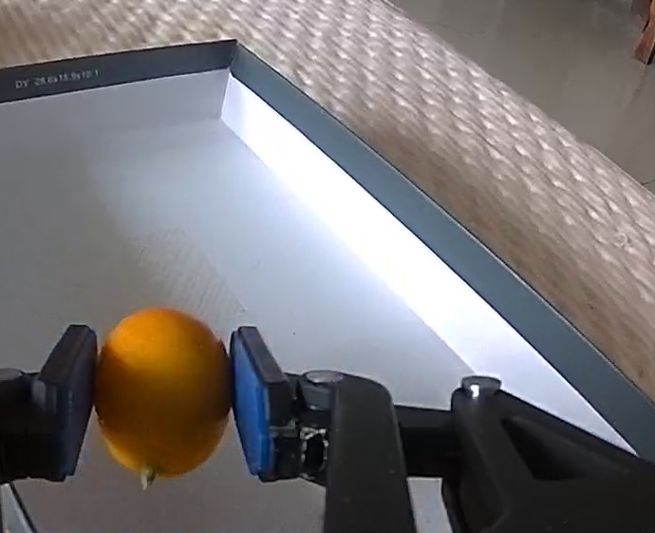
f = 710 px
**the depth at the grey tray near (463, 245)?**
0.251m

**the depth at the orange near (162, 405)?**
0.133m

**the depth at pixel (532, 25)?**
2.421m

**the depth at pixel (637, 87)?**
2.256m

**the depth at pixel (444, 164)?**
0.372m

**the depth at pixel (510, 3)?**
2.571m

